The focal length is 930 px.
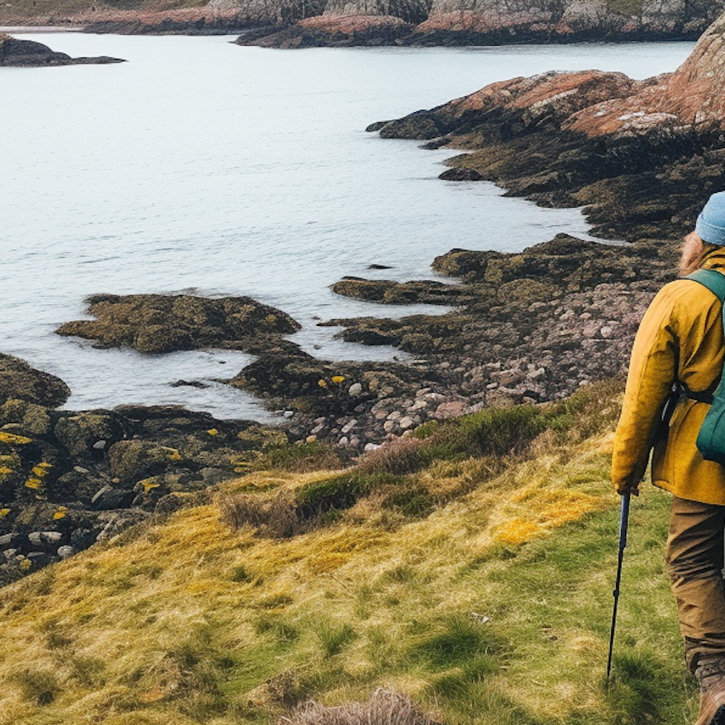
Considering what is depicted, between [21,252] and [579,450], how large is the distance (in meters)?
31.7

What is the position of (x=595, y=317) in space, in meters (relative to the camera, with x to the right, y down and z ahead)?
(6.47, -1.26, 25.48)

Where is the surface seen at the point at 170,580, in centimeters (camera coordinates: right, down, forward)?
(-241, 275, 1222)

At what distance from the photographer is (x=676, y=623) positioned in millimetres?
7521

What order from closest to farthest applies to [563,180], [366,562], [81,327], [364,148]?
1. [366,562]
2. [81,327]
3. [563,180]
4. [364,148]

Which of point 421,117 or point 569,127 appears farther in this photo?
point 421,117

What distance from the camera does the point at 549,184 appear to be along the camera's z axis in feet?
150

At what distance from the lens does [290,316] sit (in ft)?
95.2

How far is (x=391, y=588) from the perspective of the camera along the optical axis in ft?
32.7

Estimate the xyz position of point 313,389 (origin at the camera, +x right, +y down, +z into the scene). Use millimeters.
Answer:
(-1171, 630, 22646)

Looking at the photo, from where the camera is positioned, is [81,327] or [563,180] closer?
[81,327]

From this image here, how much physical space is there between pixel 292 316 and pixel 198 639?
19650 millimetres

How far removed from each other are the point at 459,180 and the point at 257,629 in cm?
4345

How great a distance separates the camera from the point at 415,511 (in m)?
12.5

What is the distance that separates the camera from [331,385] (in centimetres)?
2262

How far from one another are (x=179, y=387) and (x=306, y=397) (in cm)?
350

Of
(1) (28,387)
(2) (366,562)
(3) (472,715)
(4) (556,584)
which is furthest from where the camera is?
(1) (28,387)

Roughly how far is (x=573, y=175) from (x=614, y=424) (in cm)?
3457

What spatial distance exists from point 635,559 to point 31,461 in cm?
1377

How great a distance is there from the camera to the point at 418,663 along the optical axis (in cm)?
789

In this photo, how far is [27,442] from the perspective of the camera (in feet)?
65.0

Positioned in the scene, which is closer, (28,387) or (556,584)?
(556,584)

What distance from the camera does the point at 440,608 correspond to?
898 cm
